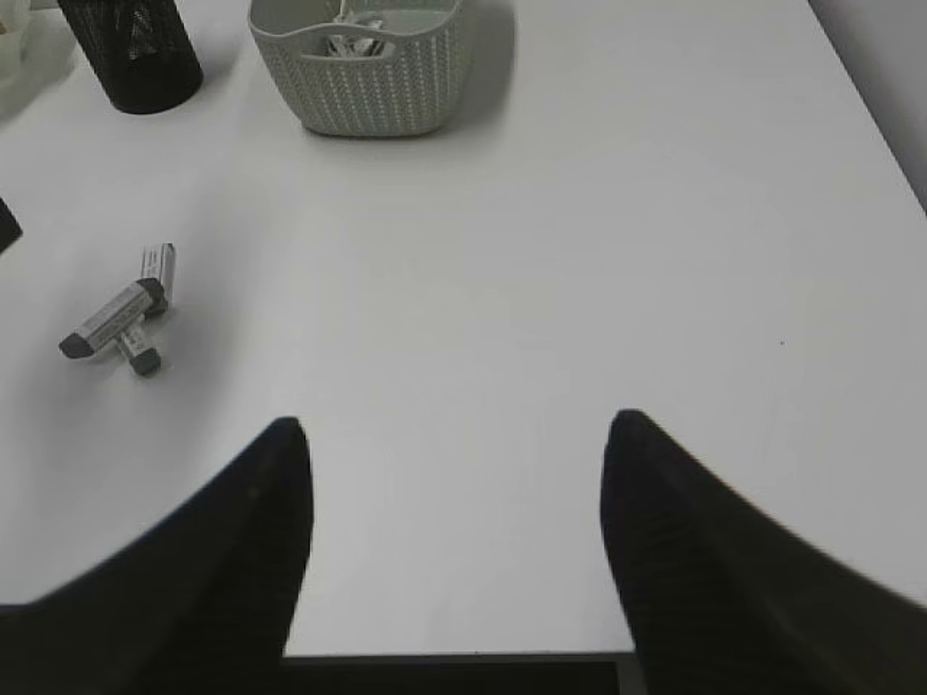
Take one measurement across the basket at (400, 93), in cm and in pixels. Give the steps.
Physical size ≈ 14.0 cm
Opposite edges: (268, 68), (468, 68)
Size in pixels = 468 - 268 = 200 px
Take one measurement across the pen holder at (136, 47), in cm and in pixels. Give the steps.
Physical size ≈ 7.5 cm
Opposite edges: (91, 64), (183, 27)
Size in pixels = sqrt((183 - 91)^2 + (64 - 27)^2) = 99 px
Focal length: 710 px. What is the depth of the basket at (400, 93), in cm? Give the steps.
Distance from the camera = focal length * physical size / size in pixels = 710 * 14.0 / 200 = 49.7 cm
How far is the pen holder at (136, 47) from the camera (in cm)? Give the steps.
Distance from the camera = focal length * physical size / size in pixels = 710 * 7.5 / 99 = 53.8 cm
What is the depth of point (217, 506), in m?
0.088
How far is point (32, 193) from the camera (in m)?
0.524
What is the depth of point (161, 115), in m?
0.573
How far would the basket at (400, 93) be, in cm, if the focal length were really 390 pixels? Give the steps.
Distance from the camera = focal length * physical size / size in pixels = 390 * 14.0 / 200 = 27.3 cm
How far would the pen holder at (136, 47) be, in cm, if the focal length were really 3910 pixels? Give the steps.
Distance from the camera = focal length * physical size / size in pixels = 3910 * 7.5 / 99 = 296.2 cm
